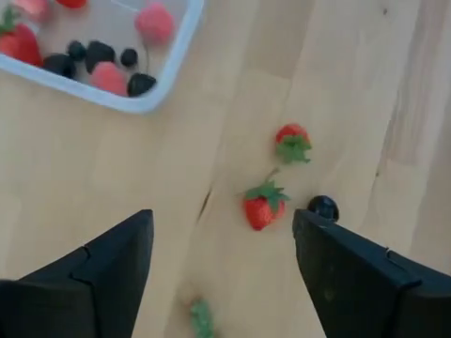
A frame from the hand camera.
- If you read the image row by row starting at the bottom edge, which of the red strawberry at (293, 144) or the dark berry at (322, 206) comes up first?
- The dark berry.
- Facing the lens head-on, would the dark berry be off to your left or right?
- Left.
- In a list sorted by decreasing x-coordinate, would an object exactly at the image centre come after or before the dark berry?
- After.
